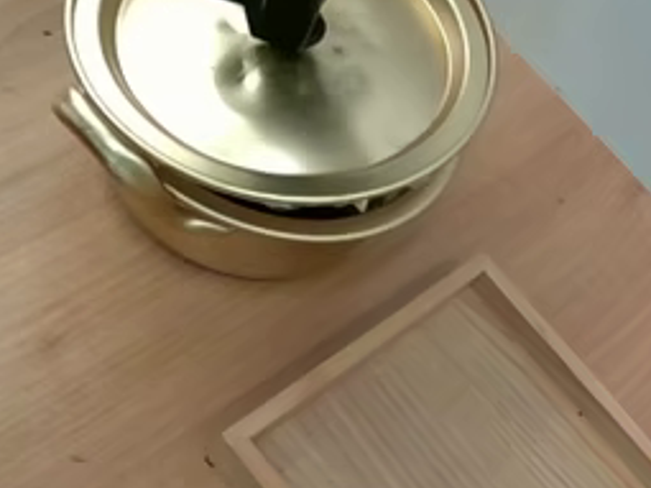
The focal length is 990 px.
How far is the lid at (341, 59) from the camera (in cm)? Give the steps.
Real size ≈ 17.5 cm
Edge pixels: (66, 26), (494, 78)
Size in the image = √((494 − 66)² + (78 − 26)²) = 431 px
Depth = focal length × real size ÷ size in the image = 990 × 17.5 ÷ 431 = 40.2 cm
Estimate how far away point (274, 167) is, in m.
0.38
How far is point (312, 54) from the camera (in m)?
0.41
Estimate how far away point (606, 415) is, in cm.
45.4
